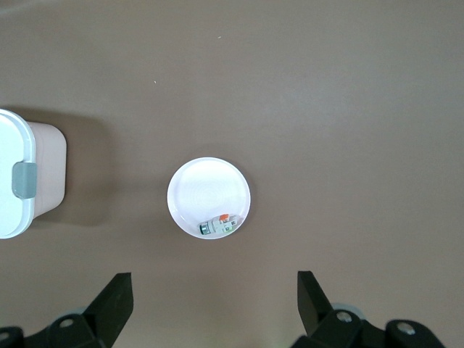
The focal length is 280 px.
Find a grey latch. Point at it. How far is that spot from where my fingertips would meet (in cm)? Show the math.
Where the fingertips would meet: pixel (215, 277), depth ~ 16.4 cm
Grey latch: pixel (25, 172), depth ~ 49.4 cm
Forward = object depth - fingertip depth = 49.4 - 16.4 = 33.0 cm
Right of the fingertips ~ -36.0 cm
Down from the fingertips ~ -6.5 cm
Distance = sqrt(forward**2 + right**2 + down**2) = sqrt(33.0**2 + (-36.0)**2 + (-6.5)**2) = 49.3 cm
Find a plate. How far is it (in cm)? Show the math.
Position in the image: (208, 188)
Edge pixels: (167, 198), (250, 198)
Apparent size = 250 - 167 = 83 px
True size ~ 18.3 cm
Depth = focal length * true size / apparent size = 280 * 18.3 / 83 = 61.7 cm
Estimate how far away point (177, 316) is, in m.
0.68
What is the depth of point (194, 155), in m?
0.62
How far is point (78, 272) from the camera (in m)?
0.68
